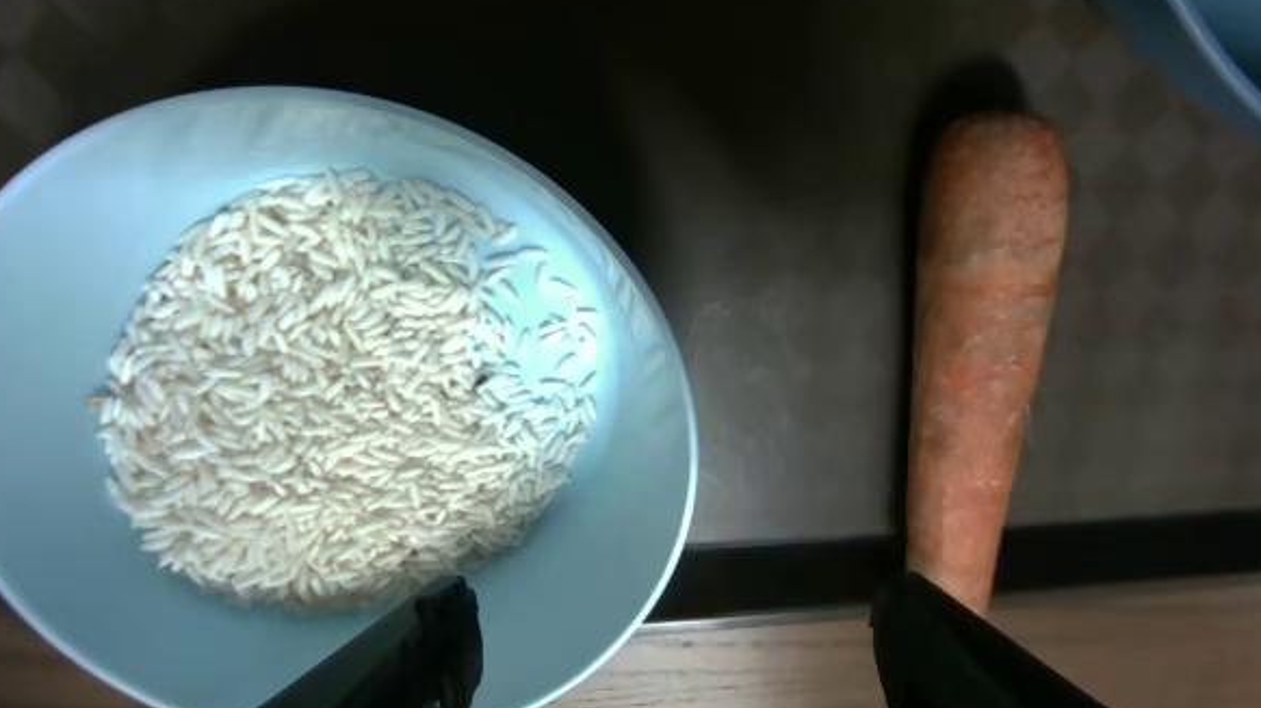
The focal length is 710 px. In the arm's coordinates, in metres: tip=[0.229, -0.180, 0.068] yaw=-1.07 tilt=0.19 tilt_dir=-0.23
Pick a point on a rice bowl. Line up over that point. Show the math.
Rice bowl: pixel (648, 468)
Where the gripper would land: (635, 462)
Error right in the picture ~ 0.003 m
Error up in the picture ~ -0.001 m
Picture right, in the arm's axes = (cos(yaw), sin(yaw)) = (cos(-1.07), sin(-1.07)) = (0.480, -0.877)
Picture up, in the arm's axes = (-sin(yaw), cos(yaw)) = (0.877, 0.480)
Move = error right * picture right + error up * picture up = 0.003 * (0.480, -0.877) + (-0.001) * (0.877, 0.480) = (0.001, -0.003) m
New position = tip + move = (0.229, -0.180) + (0.001, -0.003) = (0.230, -0.183) m
Length of the move = sqrt(0.001**2 + (-0.003)**2) = 0.003 m
Lined up before the move (within 0.02 m)? 0.003 < 0.02, so yes
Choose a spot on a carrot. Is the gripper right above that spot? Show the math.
Carrot: pixel (980, 341)
Where the gripper would land: (635, 462)
Error right in the picture ~ 0.070 m
Error up in the picture ~ 0.023 m
Picture right, in the arm's axes = (cos(yaw), sin(yaw)) = (cos(-1.07), sin(-1.07)) = (0.480, -0.877)
Picture up, in the arm's axes = (-sin(yaw), cos(yaw)) = (0.877, 0.480)
Move = error right * picture right + error up * picture up = 0.070 * (0.480, -0.877) + 0.023 * (0.877, 0.480) = (0.054, -0.050) m
New position = tip + move = (0.229, -0.180) + (0.054, -0.050) = (0.283, -0.230) m
Length of the move = sqrt(0.054**2 + (-0.050)**2) = 0.074 m
Lined up (within 0.02 m)? 0.074 >= 0.02, so no
